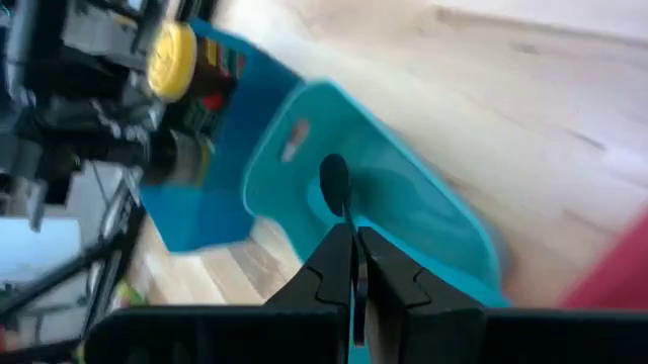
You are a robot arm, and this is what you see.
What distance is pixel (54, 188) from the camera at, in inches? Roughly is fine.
34in.
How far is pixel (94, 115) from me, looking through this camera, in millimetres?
414mm.
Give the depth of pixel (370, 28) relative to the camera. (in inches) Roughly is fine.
10in.
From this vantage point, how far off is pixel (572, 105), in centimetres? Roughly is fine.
16cm.
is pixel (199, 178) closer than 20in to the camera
Yes.
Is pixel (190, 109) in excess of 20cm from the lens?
Yes.
